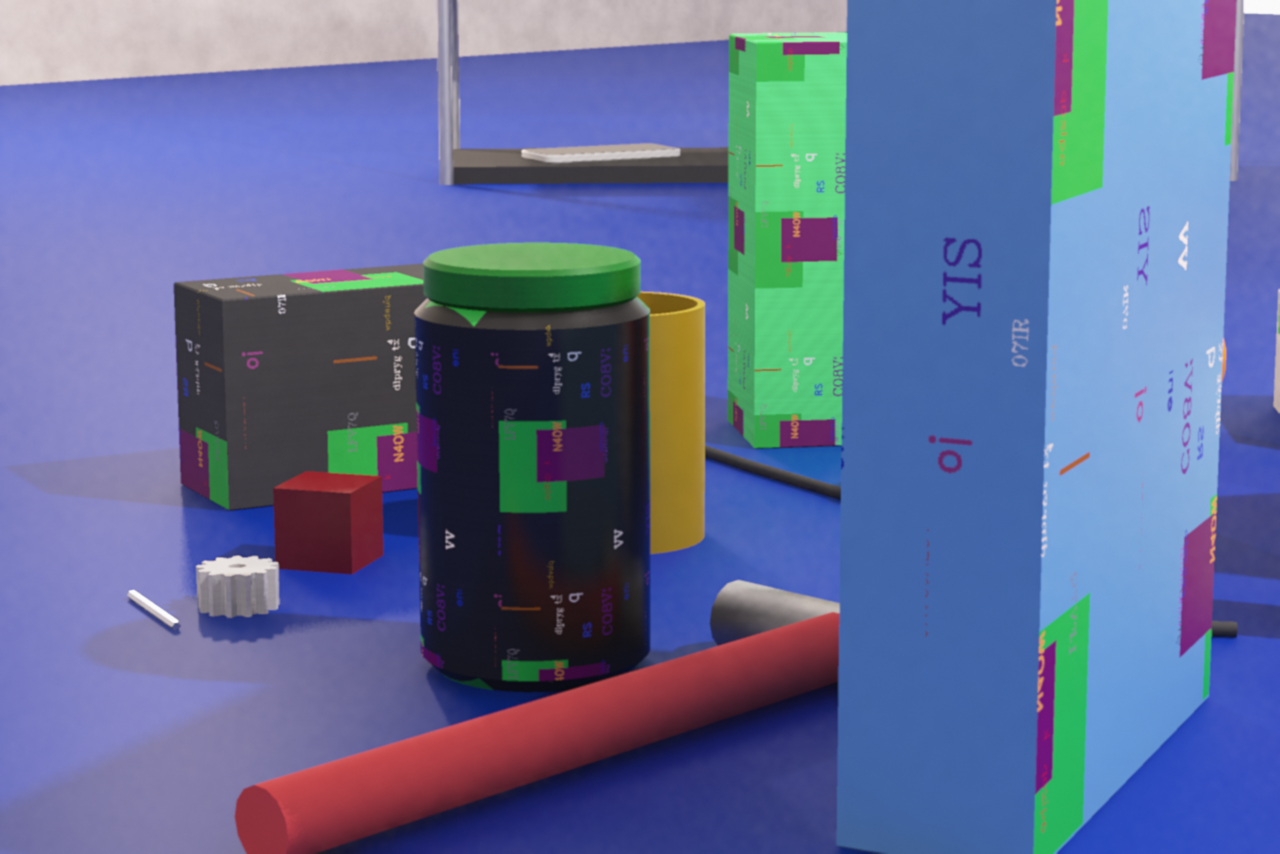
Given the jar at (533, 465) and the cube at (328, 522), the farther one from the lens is the cube.
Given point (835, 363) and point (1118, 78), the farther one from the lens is point (835, 363).
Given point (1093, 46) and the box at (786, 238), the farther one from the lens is the box at (786, 238).
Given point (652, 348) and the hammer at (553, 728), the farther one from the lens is point (652, 348).
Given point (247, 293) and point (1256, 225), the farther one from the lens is point (1256, 225).
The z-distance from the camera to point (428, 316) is 95.6cm.
